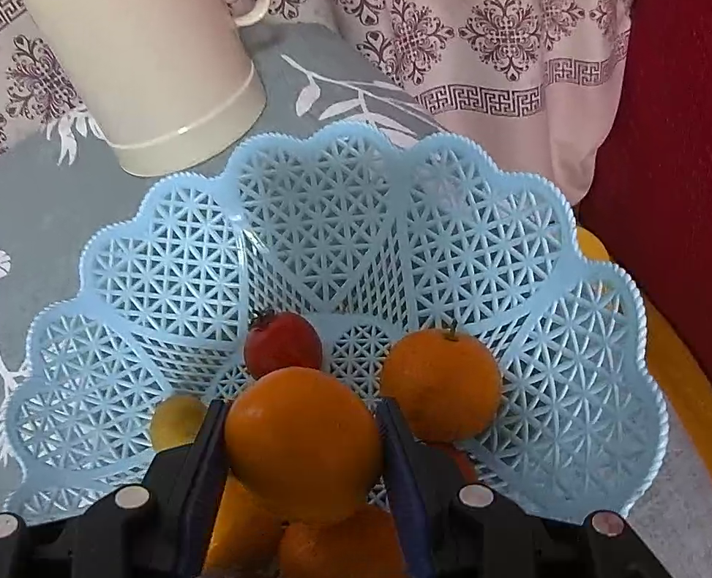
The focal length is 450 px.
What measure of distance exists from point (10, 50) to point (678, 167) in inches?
43.20

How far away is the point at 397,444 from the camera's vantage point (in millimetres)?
96

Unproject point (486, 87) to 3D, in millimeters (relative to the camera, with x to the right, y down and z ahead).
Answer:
(212, -314, 639)

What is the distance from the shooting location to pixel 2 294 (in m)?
0.24

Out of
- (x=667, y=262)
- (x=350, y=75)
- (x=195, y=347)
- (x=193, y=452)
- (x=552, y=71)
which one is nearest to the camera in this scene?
(x=193, y=452)

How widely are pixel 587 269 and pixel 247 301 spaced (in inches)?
5.44

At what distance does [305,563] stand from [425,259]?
11.9 cm

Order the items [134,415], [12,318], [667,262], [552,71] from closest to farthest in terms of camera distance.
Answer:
[134,415], [12,318], [552,71], [667,262]

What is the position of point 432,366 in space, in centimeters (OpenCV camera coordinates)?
(2.3, 2.3, 13.2)

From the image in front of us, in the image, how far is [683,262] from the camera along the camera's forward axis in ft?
2.56

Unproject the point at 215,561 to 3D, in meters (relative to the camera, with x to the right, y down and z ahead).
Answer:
(-0.040, 0.081, 0.112)

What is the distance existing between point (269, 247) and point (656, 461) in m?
0.17

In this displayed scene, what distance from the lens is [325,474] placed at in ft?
0.31

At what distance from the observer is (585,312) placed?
127mm

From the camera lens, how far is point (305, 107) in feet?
0.94

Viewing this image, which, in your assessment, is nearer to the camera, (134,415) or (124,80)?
(134,415)

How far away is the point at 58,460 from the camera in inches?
5.23

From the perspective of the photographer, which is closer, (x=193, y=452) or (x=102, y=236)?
(x=193, y=452)

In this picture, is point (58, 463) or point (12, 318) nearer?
point (58, 463)

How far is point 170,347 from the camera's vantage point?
0.18 m

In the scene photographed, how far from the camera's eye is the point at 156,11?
20.8cm

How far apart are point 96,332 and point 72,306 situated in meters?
0.01

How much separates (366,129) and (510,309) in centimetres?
8.8
